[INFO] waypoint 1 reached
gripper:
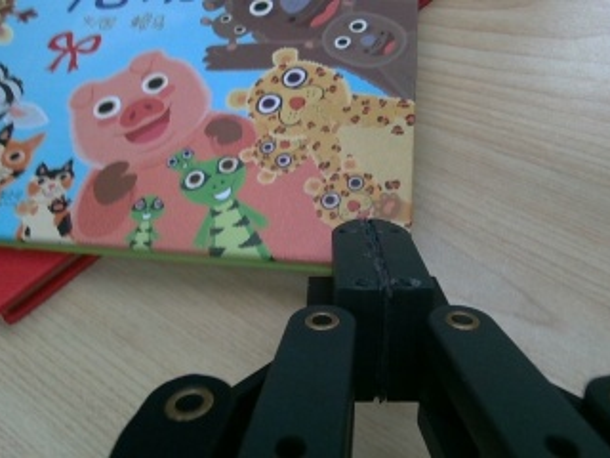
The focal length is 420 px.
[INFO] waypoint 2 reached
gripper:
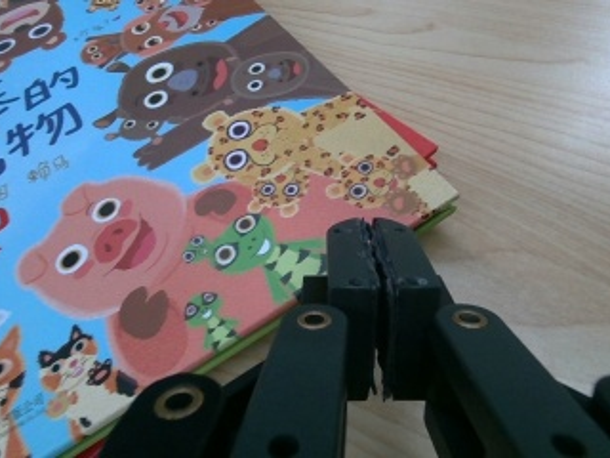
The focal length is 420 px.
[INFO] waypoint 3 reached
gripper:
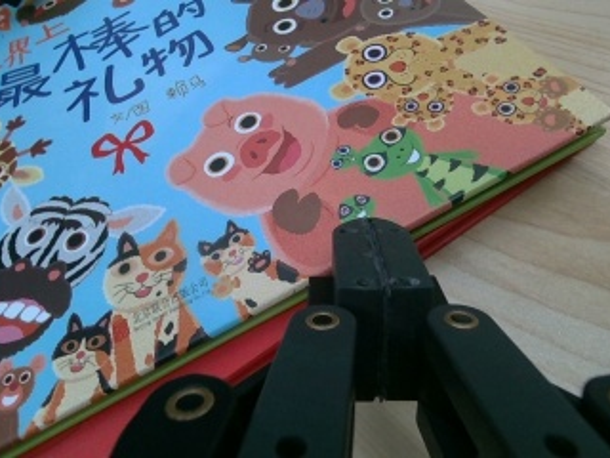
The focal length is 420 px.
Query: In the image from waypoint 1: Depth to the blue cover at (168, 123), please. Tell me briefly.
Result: About 12.8 cm from the camera.
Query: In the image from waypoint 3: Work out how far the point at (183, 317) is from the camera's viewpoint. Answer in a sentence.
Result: That's 12.1 cm.
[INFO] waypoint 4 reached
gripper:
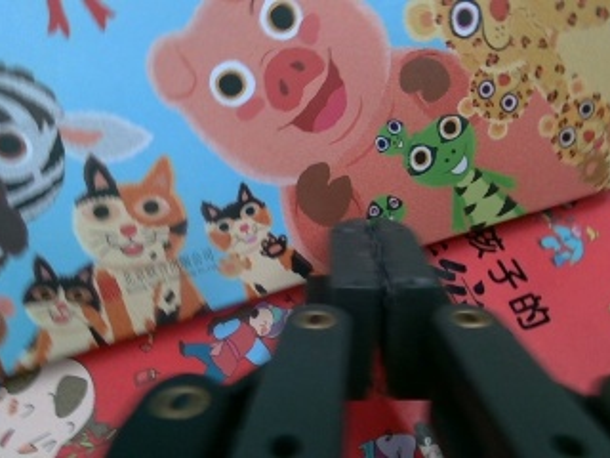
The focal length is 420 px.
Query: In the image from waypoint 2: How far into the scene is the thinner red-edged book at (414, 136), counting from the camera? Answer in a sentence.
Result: I'd say 14.3 cm.
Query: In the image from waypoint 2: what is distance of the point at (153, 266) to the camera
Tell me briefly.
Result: Somewhere near 12.3 cm.
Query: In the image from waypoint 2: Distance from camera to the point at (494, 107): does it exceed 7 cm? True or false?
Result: true
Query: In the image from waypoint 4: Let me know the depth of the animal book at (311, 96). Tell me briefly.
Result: Close to 9.6 cm.
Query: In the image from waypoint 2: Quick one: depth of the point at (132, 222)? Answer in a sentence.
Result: I'd estimate 13.3 cm.
